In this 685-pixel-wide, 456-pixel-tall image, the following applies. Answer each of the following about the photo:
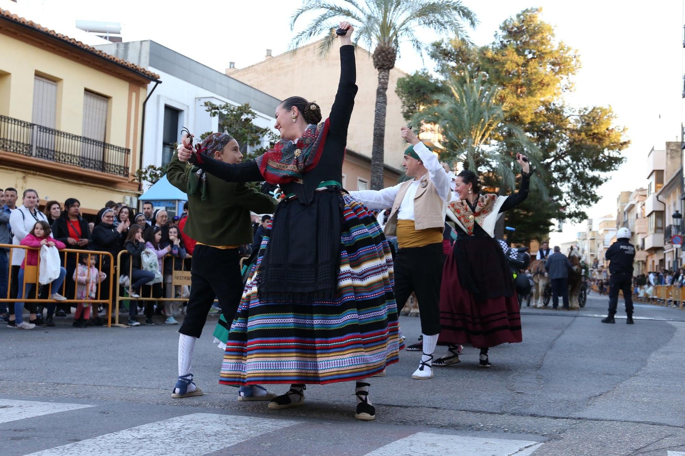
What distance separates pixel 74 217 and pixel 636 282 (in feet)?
174

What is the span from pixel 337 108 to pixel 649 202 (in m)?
74.3

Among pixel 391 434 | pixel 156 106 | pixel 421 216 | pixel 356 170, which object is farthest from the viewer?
pixel 356 170

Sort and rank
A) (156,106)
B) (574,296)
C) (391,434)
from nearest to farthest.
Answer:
(391,434), (574,296), (156,106)

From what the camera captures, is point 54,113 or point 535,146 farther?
point 535,146

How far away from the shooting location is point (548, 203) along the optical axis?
115 ft

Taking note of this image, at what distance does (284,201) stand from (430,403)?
163cm

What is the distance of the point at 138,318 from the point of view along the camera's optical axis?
12188mm

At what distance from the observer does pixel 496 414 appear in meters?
4.50

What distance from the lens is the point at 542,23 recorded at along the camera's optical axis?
36781 mm

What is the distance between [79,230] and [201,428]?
8249mm

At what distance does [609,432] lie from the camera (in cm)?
402

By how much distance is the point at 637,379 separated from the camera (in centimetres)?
627

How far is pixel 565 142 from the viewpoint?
37000 mm

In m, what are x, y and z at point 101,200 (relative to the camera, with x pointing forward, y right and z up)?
(25.77, -8.28, 0.93)

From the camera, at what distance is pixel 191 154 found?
13.6ft

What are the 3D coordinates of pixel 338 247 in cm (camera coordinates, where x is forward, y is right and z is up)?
(423, -2, -11)

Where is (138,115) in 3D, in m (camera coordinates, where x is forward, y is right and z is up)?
(27.11, -7.38, 4.08)

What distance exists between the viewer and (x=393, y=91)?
4688 centimetres

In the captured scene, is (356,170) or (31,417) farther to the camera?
(356,170)

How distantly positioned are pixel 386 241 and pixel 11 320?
7.35 meters

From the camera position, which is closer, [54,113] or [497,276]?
[497,276]

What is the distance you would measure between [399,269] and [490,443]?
287 centimetres
